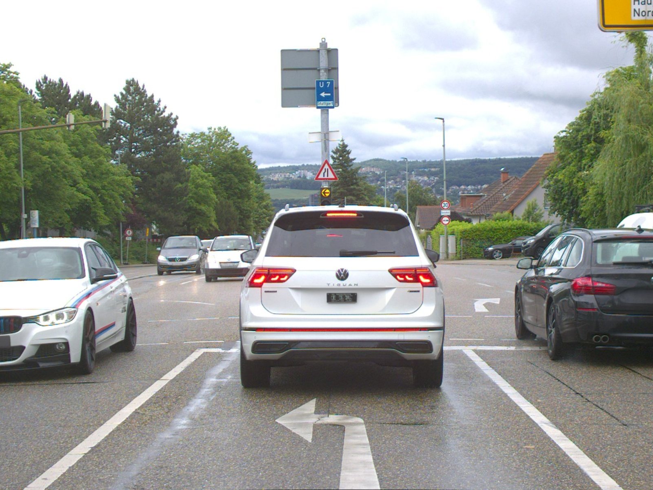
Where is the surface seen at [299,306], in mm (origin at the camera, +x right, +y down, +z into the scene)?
(-223, 515, 11743)

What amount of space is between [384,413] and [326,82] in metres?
37.1

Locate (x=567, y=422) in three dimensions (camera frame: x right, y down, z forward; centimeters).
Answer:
(184, 134, 1065)

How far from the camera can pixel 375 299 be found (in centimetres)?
1172

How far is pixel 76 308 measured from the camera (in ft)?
47.6

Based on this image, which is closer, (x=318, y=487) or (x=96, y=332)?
(x=318, y=487)

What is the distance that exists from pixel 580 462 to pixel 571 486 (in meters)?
0.91

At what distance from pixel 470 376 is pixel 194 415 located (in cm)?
364

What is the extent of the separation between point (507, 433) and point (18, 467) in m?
3.42

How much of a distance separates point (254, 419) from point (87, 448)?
1.77 metres

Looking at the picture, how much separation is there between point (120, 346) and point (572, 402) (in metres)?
6.01

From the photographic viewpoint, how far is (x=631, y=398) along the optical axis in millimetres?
12053

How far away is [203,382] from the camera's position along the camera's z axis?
13.4 metres

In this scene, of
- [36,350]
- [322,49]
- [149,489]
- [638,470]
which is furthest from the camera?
[322,49]

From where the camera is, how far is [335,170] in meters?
48.1

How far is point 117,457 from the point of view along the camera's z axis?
898cm

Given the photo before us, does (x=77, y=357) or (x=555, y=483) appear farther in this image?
(x=77, y=357)

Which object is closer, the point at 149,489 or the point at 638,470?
the point at 149,489

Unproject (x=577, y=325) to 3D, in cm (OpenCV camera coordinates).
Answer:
(262, 83, 1457)

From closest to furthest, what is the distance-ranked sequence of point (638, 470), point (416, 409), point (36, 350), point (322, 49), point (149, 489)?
1. point (149, 489)
2. point (638, 470)
3. point (416, 409)
4. point (36, 350)
5. point (322, 49)

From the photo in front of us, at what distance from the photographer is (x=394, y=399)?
39.0 feet

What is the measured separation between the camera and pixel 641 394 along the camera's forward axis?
12.4m

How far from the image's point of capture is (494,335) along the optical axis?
19.0 m
